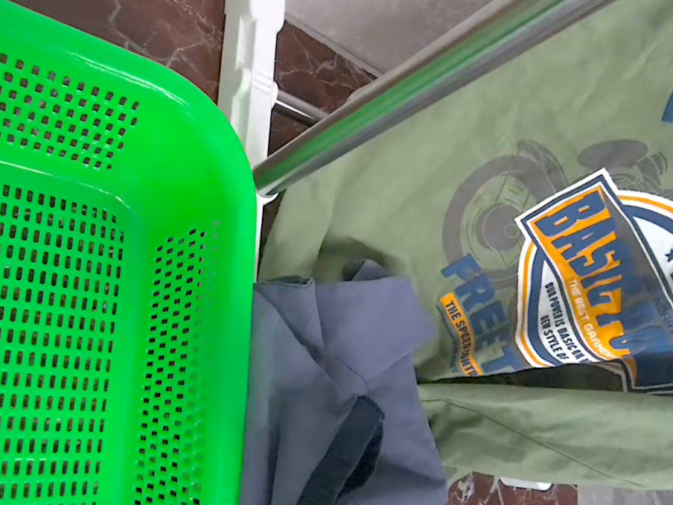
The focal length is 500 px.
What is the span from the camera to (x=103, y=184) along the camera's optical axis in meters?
0.316

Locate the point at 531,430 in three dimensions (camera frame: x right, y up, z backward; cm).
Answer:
(13.8, -12.3, -37.8)

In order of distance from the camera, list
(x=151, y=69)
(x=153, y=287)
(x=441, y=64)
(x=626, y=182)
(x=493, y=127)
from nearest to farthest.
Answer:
(x=441, y=64) < (x=151, y=69) < (x=153, y=287) < (x=626, y=182) < (x=493, y=127)

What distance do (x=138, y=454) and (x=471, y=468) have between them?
257 millimetres

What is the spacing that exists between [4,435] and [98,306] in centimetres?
8.9

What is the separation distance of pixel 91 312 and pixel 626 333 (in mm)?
336

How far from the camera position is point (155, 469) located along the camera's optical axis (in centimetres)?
27.6

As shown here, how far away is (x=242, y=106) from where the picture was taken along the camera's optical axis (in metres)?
0.376

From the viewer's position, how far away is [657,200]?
336 mm

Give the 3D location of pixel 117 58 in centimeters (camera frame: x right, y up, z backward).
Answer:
(-11.3, 9.2, -25.0)

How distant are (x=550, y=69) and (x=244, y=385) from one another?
26.5cm

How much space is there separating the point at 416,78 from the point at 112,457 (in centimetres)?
26.4

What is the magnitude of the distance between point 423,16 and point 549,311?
290 mm

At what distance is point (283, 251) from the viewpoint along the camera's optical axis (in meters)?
0.362

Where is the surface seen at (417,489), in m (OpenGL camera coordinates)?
(0.056, -0.163, -0.363)

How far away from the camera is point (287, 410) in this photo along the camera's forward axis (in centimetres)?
29.9

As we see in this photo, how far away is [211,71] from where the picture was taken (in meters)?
0.404

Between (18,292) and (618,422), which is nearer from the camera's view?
(18,292)

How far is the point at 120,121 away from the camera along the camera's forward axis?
278 millimetres

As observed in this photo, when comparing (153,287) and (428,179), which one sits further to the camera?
(428,179)

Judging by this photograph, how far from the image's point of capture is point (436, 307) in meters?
0.426

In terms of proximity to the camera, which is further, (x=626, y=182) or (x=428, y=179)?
(x=428, y=179)

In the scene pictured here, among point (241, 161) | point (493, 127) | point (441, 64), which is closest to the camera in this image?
point (441, 64)
